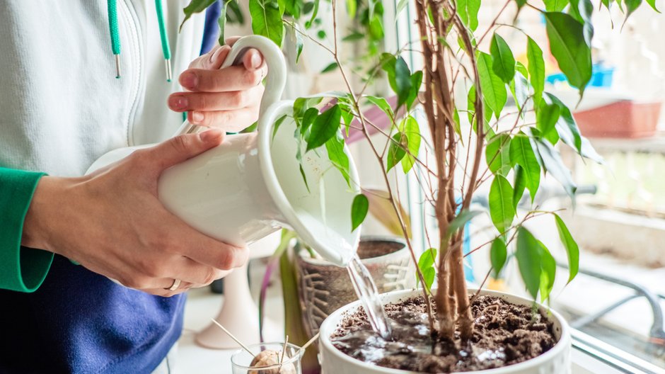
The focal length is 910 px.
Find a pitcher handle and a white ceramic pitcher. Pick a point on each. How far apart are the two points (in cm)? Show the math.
Pitcher handle: at (272, 76), depth ≈ 72.5 cm
White ceramic pitcher: at (259, 178), depth ≈ 68.5 cm
Difference across the image ≈ 8.1 cm
Depth difference = 72.5 − 68.5 = 4.0 cm
Distance = √(difference across the image² + depth difference²) = √(8.1² + 4.0²) = 9.0 cm
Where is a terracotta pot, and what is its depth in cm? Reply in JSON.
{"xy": [337, 280], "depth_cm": 101.6}
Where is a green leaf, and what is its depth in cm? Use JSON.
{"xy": [569, 48], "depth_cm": 58.2}
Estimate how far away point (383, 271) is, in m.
1.008
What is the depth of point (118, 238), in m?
0.763
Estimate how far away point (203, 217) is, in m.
0.725
